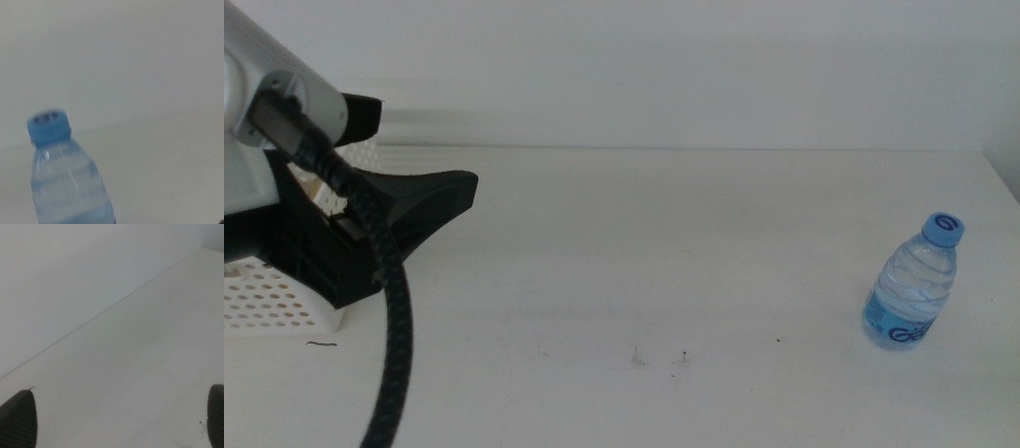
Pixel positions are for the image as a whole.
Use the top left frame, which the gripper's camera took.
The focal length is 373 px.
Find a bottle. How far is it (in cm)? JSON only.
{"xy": [74, 211], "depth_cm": 29.2}
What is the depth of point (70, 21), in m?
0.571
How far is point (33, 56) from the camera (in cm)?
59.8
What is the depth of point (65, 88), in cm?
62.3
